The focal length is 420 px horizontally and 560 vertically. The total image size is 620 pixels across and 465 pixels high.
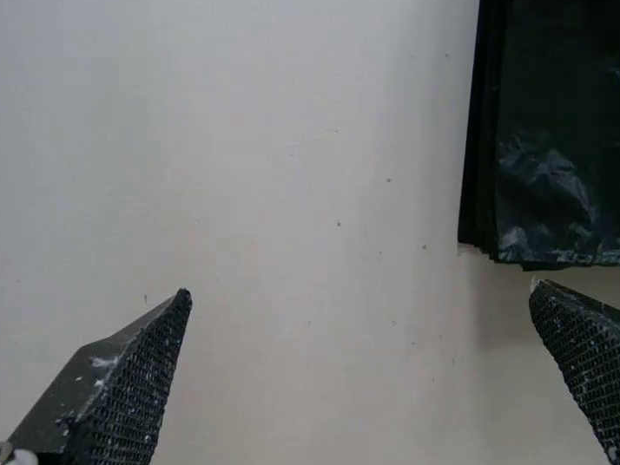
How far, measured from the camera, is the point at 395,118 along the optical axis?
1.672 ft

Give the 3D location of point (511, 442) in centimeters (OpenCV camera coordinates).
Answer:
(26.1, 20.4, 52.7)

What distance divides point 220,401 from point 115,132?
0.30 m

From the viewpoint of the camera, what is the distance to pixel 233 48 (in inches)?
20.77

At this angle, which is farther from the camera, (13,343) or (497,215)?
(13,343)

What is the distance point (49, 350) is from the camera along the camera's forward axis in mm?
606

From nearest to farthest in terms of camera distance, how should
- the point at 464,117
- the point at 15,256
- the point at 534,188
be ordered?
the point at 534,188
the point at 464,117
the point at 15,256

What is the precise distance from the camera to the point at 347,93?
0.52 metres

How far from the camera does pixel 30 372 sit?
61.5 centimetres

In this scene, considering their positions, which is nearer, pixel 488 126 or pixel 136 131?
pixel 488 126

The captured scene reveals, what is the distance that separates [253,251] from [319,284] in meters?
0.09

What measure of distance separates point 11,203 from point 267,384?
1.292ft

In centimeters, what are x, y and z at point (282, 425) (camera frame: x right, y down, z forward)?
(-3.7, 19.7, 56.8)

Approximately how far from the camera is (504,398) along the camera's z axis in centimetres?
52.3

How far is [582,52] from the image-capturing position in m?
0.40

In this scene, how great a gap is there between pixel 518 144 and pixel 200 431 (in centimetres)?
48.3

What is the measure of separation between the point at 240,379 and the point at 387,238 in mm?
243

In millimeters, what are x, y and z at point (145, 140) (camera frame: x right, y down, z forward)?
(-210, -88, 555)

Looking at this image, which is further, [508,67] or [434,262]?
[434,262]

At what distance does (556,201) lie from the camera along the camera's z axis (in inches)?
15.89

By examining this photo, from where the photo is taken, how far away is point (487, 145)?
0.43 meters

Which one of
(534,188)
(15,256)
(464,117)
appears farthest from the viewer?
(15,256)

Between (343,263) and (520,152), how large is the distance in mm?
225
